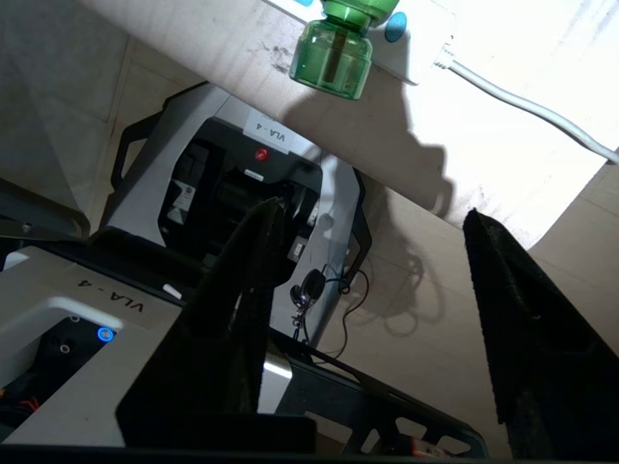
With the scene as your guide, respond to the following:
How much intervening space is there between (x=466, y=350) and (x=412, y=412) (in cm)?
99.0

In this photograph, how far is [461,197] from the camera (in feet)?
1.09

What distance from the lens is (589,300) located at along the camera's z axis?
114.9cm

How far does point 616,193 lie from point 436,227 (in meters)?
0.47

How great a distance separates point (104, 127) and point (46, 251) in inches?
34.80

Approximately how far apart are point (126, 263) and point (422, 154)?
1.065ft

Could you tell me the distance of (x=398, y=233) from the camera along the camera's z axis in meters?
1.20

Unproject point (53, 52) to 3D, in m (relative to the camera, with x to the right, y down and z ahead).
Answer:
(-0.668, -0.470, 1.135)

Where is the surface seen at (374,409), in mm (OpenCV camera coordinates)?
(65, 177, 412)

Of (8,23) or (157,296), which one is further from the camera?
(8,23)

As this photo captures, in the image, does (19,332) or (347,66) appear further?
(19,332)

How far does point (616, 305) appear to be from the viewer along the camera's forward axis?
1.14 meters

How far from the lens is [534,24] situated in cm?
28.6

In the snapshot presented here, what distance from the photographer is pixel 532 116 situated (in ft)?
0.99

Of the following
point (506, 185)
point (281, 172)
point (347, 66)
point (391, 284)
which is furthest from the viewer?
point (391, 284)

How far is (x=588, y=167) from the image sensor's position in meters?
0.30

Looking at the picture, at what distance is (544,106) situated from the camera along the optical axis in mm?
300

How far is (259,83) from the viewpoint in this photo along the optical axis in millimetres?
335

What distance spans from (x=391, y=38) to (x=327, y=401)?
0.33 metres

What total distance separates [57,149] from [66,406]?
1.18 m

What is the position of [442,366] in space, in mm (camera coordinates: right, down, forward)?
(435, 440, 1333)

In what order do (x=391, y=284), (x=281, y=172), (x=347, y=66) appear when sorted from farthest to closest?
1. (x=391, y=284)
2. (x=281, y=172)
3. (x=347, y=66)

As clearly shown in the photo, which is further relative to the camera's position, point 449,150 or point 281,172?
point 281,172
